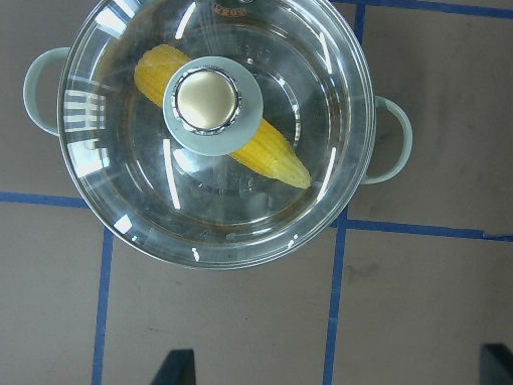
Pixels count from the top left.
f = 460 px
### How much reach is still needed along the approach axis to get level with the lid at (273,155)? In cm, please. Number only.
25.4

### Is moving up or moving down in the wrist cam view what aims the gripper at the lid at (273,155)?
up

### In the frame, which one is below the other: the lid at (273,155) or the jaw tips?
the jaw tips

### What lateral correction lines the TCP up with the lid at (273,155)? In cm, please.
left: 3.6

